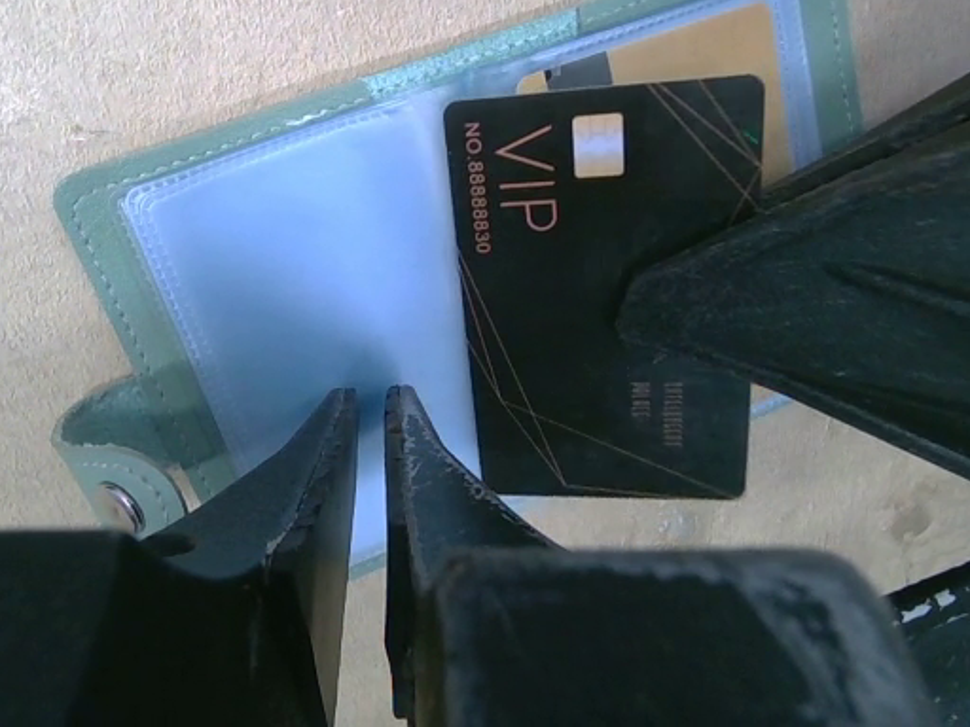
- Suppose the planner flips the frame vertically. Which side, left or right, holds the card holder at pixel 99,226?
- left
- Suppose another picture is butted against this photo's left edge. Is the card holder at pixel 99,226 nearer that shared border than the opposite edge?
- yes
